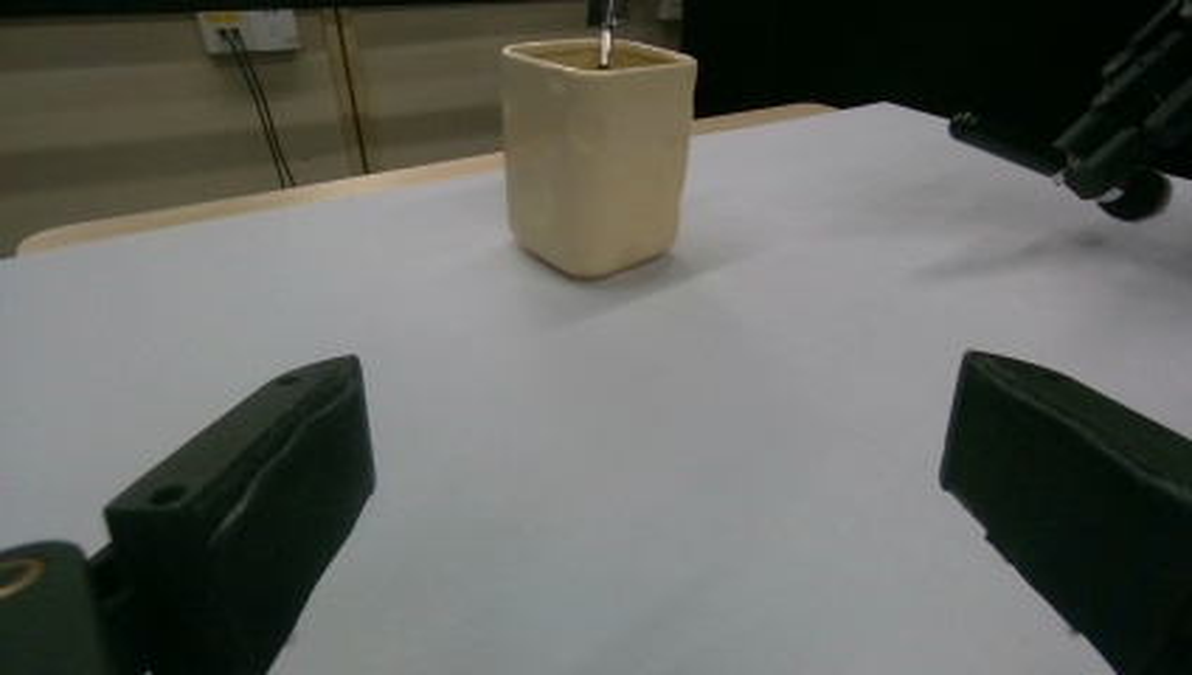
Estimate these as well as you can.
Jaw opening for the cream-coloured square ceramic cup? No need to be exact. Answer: 10 cm
